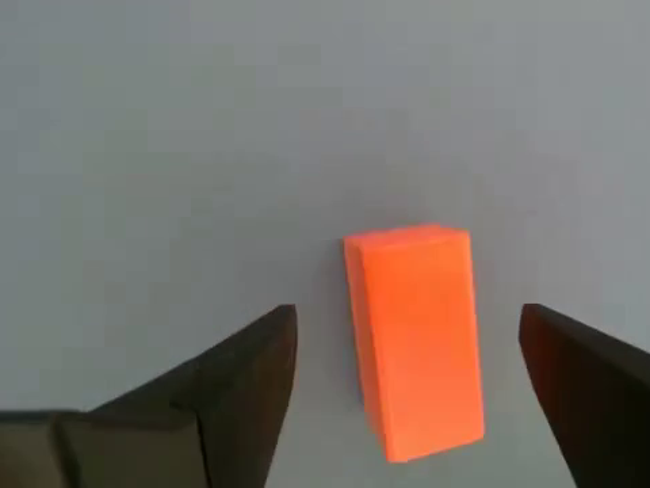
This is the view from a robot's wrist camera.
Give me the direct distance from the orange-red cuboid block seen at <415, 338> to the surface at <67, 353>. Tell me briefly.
They're about 99 mm apart.
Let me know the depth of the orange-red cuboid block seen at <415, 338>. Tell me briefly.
I'd estimate 115 mm.
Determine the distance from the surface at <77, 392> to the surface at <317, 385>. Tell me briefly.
I get 70 mm.
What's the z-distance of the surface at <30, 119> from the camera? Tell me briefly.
It's 124 mm away.
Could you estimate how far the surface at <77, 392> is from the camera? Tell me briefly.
About 133 mm from the camera.
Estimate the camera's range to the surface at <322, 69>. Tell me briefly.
Around 134 mm.
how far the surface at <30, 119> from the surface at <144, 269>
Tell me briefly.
It comes to 49 mm.
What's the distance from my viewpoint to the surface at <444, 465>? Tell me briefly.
155 mm, roughly.
